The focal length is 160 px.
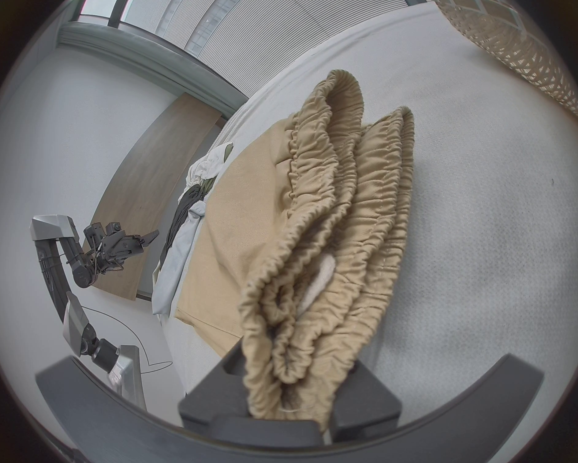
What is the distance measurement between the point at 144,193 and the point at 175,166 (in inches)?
10.31

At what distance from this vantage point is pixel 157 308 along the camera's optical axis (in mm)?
322

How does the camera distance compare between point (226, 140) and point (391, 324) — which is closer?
point (391, 324)

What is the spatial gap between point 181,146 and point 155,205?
0.45 meters

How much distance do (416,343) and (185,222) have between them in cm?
53.3

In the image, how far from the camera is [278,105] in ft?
1.01

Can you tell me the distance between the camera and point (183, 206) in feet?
1.58

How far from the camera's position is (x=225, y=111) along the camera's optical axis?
1.09m

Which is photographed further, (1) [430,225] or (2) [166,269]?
(2) [166,269]

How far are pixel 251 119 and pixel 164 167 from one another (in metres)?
0.77

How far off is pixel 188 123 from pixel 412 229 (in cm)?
142.5

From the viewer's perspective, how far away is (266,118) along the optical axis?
32.9 centimetres

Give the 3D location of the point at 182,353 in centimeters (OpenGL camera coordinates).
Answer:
(-19.0, -21.7, -20.5)

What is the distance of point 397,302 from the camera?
0.200 feet

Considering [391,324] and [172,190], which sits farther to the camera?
[172,190]

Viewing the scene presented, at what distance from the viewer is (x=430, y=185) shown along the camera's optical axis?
2.57 inches

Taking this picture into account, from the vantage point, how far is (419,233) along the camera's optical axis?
6.4 centimetres

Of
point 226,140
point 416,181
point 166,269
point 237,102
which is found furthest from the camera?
point 237,102

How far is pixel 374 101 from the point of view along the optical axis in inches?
4.47

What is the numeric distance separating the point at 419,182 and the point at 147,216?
111.3cm

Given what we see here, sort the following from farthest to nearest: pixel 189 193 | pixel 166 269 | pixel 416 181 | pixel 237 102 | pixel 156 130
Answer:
pixel 237 102 > pixel 156 130 > pixel 189 193 > pixel 166 269 > pixel 416 181

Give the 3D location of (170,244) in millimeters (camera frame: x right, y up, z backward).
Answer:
(-383, -41, -438)

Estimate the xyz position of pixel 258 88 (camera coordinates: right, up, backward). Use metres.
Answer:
(-0.235, 1.114, -0.970)
